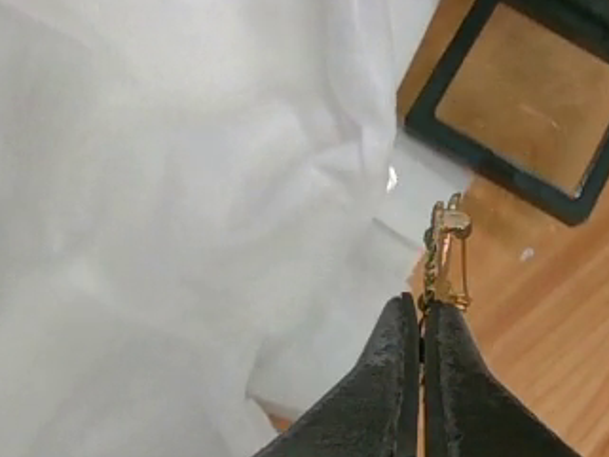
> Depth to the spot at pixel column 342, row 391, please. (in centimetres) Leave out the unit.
10.1
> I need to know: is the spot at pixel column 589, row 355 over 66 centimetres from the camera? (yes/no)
no
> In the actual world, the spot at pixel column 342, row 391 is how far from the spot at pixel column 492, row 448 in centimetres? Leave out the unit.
2.4
